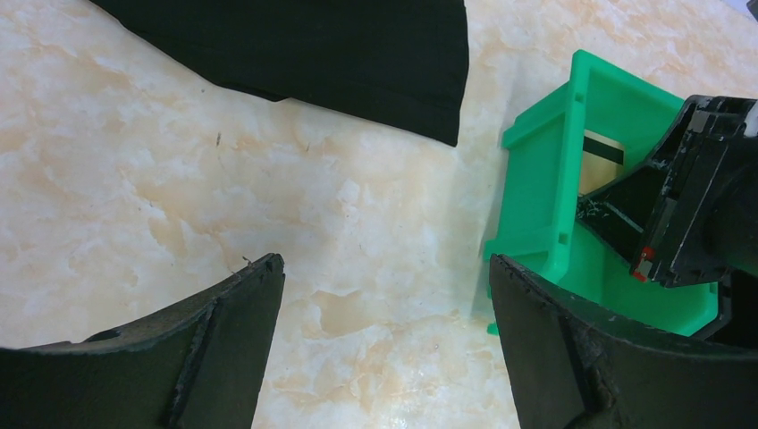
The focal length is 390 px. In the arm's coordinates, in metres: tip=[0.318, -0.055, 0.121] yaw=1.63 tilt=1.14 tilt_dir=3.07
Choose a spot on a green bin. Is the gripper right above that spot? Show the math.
Green bin: at (606, 103)
Spot straight below the gripper: (339, 284)
Offset right in the picture: about 0.179 m
Offset up in the picture: about 0.128 m
Picture right, in the arm's axes = (cos(yaw), sin(yaw)) = (cos(1.63), sin(1.63)) = (-0.059, 0.998)
Picture up, in the arm's axes = (-sin(yaw), cos(yaw)) = (-0.998, -0.059)
Move = offset right * picture right + offset up * picture up = 0.179 * (-0.059, 0.998) + 0.128 * (-0.998, -0.059) = (-0.138, 0.171) m
New position = tip + move = (0.318, -0.055) + (-0.138, 0.171) = (0.180, 0.116) m
Distance to move = sqrt((-0.138)^2 + 0.171^2) = 0.220 m
Lined up (within 0.02 m)? 0.220 >= 0.02, so no
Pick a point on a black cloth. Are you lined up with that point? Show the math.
Black cloth: at (364, 57)
Spot straight below the gripper: (339, 284)
Offset right in the picture: about 0.009 m
Offset up in the picture: about 0.158 m
Picture right, in the arm's axes = (cos(yaw), sin(yaw)) = (cos(1.63), sin(1.63)) = (-0.059, 0.998)
Picture up, in the arm's axes = (-sin(yaw), cos(yaw)) = (-0.998, -0.059)
Move = offset right * picture right + offset up * picture up = 0.009 * (-0.059, 0.998) + 0.158 * (-0.998, -0.059) = (-0.158, 0.000) m
New position = tip + move = (0.318, -0.055) + (-0.158, 0.000) = (0.160, -0.055) m
Distance to move = sqrt((-0.158)^2 + 0.000^2) = 0.158 m
Lined up (within 0.02 m)? 0.158 >= 0.02, so no
